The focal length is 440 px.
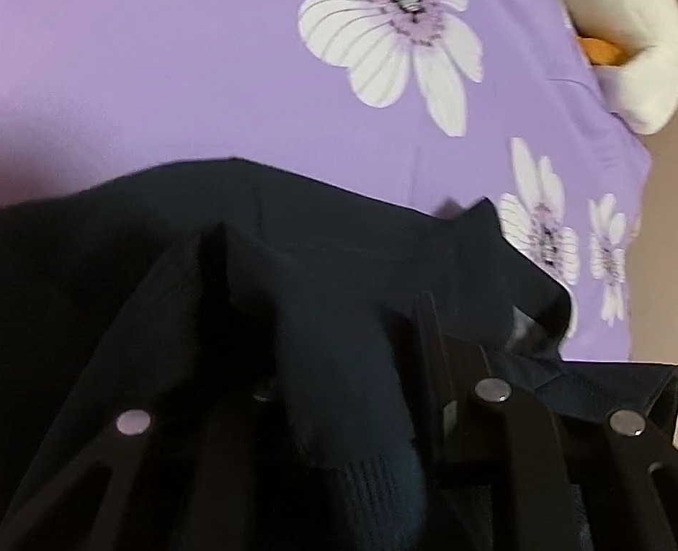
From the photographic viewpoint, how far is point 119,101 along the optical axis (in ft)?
0.455

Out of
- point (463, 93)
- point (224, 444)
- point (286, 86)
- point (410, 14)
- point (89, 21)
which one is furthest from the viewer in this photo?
point (463, 93)

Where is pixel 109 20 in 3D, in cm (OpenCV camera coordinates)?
(-9.2, -9.2, 13.4)

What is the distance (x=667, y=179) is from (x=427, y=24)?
49.63 inches

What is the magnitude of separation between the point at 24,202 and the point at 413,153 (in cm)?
22.6

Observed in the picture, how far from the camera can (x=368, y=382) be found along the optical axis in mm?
83

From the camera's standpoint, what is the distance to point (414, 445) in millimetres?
77

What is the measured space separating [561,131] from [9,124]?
64.7 cm

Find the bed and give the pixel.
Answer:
(126, 21)

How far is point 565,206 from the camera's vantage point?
0.518 metres

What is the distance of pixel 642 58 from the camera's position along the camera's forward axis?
53.0cm

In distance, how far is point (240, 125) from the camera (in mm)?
180

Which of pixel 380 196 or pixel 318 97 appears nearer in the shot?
pixel 318 97

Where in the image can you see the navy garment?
(104, 281)

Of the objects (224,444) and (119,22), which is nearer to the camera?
(224,444)

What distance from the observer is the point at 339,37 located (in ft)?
0.764

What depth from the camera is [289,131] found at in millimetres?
201

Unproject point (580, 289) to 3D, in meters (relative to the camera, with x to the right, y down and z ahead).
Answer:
(0.312, 0.029, 0.521)

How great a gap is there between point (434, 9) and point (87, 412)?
0.384 meters
